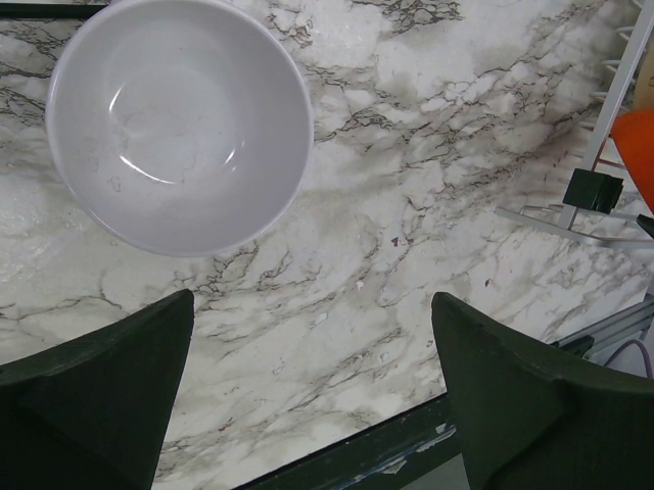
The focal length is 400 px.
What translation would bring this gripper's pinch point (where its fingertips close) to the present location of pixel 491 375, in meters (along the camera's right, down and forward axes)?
(0.045, 0.011, -0.054)

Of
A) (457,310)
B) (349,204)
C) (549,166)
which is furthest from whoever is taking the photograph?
(549,166)

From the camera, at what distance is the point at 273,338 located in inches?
11.99

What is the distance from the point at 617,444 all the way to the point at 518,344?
3.8cm

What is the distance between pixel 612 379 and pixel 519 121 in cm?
33.7

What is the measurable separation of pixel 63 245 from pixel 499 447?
0.219 meters

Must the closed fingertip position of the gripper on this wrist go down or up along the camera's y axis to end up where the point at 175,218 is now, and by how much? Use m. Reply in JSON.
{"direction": "up", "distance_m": 0.035}

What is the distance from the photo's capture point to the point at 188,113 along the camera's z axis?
21.3cm

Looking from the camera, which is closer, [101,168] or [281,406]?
[101,168]

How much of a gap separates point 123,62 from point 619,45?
44.3 centimetres

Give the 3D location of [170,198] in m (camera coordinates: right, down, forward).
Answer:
(-0.086, -0.028, 0.214)

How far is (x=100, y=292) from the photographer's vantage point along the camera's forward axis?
226 millimetres

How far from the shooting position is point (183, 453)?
30.2 cm

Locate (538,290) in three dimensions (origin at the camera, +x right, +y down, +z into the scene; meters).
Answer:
(0.255, 0.050, 0.490)

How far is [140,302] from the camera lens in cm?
24.0

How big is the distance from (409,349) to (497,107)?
236mm

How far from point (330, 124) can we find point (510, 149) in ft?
0.631

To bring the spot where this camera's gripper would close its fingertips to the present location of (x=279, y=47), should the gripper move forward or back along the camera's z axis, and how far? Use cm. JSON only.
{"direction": "forward", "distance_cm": 2.4}

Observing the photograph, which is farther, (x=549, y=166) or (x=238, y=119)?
(x=549, y=166)

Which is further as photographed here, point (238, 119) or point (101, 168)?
point (238, 119)

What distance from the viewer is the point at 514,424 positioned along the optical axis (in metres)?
0.083

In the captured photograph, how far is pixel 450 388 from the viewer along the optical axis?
12.8 cm

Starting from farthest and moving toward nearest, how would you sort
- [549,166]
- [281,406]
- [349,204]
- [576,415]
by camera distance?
[549,166]
[281,406]
[349,204]
[576,415]

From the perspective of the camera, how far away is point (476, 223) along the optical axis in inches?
14.84

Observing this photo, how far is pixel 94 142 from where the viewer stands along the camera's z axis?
19.1 centimetres

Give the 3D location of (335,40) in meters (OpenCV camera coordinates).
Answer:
(0.003, -0.127, 0.241)

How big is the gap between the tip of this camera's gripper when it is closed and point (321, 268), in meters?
0.153
